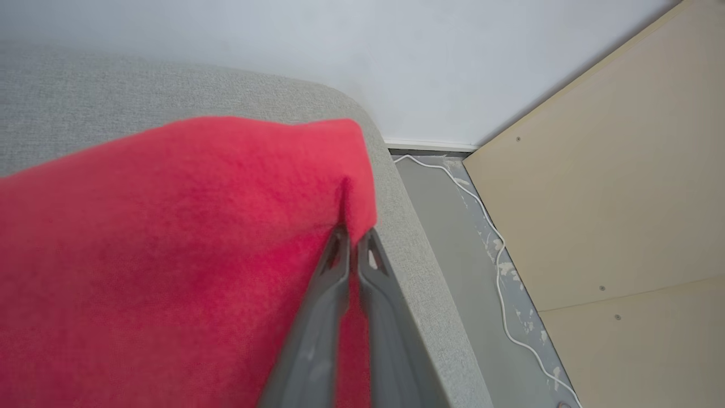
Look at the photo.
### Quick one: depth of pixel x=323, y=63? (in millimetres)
438 mm

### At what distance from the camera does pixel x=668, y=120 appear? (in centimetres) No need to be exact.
48 cm

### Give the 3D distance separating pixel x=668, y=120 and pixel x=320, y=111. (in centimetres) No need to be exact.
64 cm

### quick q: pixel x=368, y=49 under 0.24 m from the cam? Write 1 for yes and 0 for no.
0

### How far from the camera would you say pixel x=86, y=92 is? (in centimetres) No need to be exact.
19 cm

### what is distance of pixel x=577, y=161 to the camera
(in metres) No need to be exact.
0.62 m

